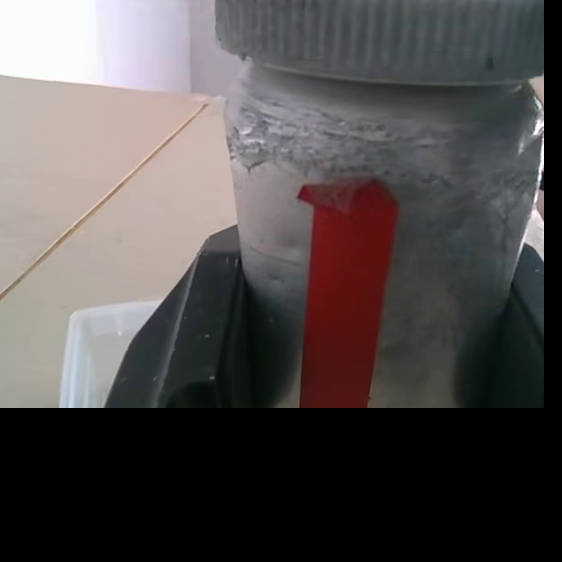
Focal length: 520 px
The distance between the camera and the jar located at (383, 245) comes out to 5.9 centimetres.
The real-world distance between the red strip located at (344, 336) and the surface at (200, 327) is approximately 1.8 centimetres.
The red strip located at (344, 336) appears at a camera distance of 6.4 centimetres.
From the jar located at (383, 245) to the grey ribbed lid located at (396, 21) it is 2.5 centimetres.
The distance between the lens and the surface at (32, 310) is 32.5 centimetres.
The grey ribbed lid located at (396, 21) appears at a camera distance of 5.3 centimetres.
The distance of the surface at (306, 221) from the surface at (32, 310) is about 31.1 centimetres.
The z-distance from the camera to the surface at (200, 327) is 6.5 centimetres.
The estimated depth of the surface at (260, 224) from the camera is 6.6 centimetres.
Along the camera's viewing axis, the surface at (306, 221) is 6.1 centimetres out.
